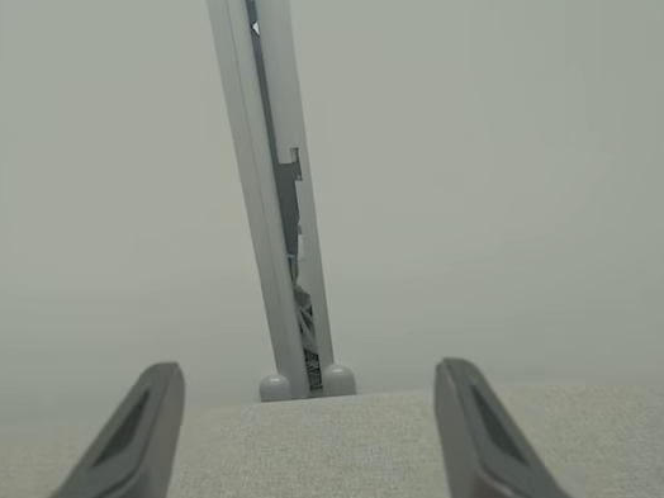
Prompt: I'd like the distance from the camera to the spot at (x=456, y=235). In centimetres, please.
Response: Around 69.6 cm.

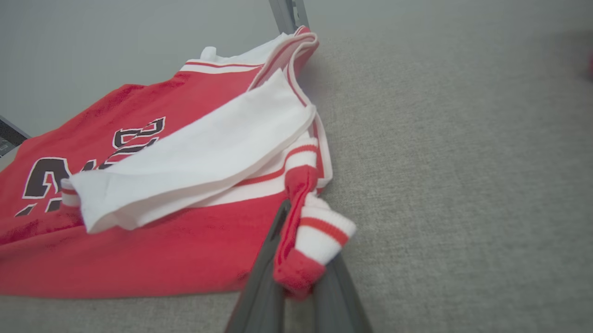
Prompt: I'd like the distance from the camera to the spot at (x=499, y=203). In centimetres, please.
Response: Around 9.0 cm.

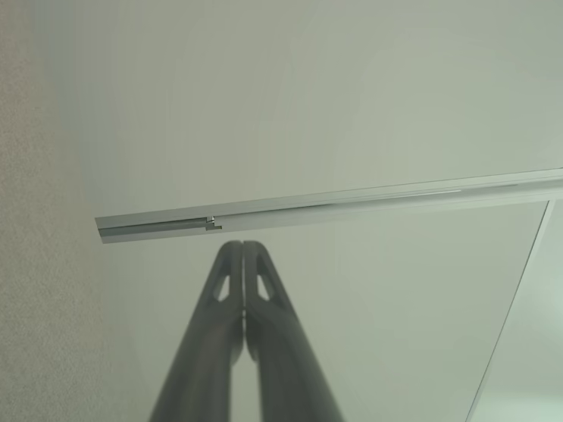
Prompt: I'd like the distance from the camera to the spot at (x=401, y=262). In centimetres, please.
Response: Around 92.5 cm.

